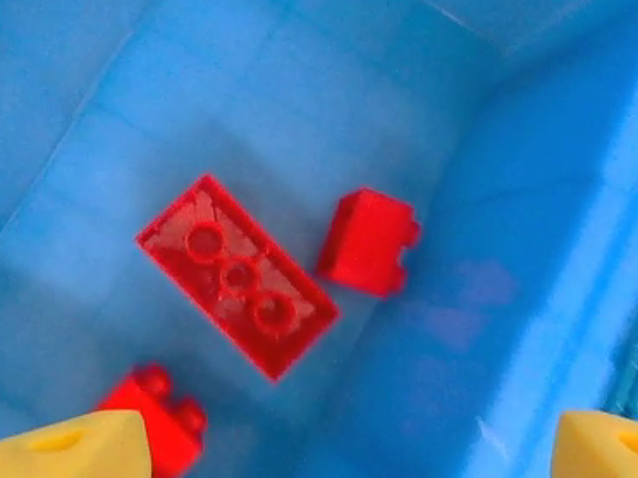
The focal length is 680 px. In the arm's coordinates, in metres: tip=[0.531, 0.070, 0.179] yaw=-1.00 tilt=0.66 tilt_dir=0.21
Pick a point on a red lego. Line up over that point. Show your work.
Red lego: pixel (260, 298)
Where the gripper would land: (237, 363)
Error right in the picture ≈ 0.004 m
Error up in the picture ≈ 0.023 m
Picture right, in the arm's axes = (cos(yaw), sin(yaw)) = (cos(-1.00), sin(-1.00)) = (0.540, -0.841)
Picture up, in the arm's axes = (-sin(yaw), cos(yaw)) = (0.841, 0.540)
Move = error right × picture right + error up × picture up = 0.004 × (0.540, -0.841) + 0.023 × (0.841, 0.540) = (0.022, 0.009) m
New position = tip + move = (0.531, 0.070) + (0.022, 0.009) = (0.553, 0.079) m
Length of the move = √(0.022² + 0.009²) = 0.024 m
Lined up to begin with (within 0.02 m)? 0.024 ≥ 0.02, so no
